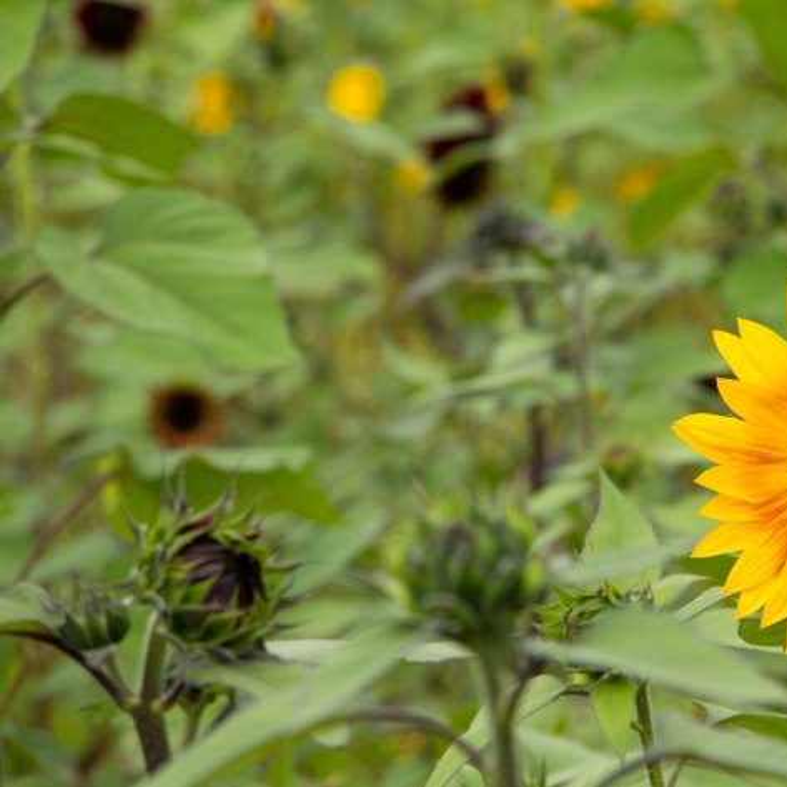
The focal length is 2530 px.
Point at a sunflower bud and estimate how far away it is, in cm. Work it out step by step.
Location: (475, 581)
Opposite edges: (408, 564), (539, 596)
Size in pixels = √((539 − 408)² + (596 − 564)²) = 135 px
Physical size ≈ 4.3 cm
Distance = focal length × physical size / size in pixels = 2530 × 4.3 / 135 = 80.6 cm
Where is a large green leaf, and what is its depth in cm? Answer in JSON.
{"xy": [669, 659], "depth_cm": 76.4}
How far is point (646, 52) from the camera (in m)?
1.62
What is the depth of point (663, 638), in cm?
77.6
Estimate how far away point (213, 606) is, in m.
0.96
